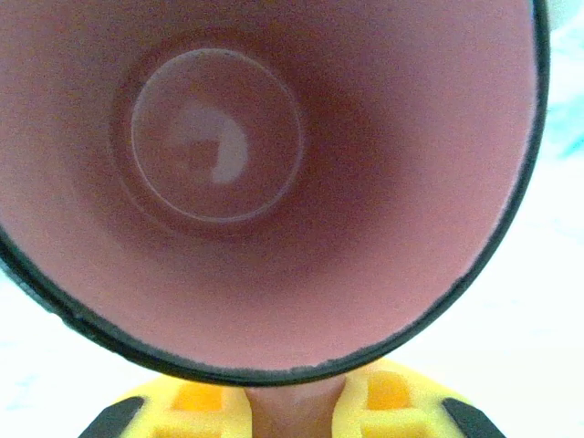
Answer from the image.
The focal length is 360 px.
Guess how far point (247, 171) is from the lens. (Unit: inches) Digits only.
5.9
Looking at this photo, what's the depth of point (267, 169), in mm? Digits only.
150
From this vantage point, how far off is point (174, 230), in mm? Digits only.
132
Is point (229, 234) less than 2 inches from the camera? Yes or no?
no
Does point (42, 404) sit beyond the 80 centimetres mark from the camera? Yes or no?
no
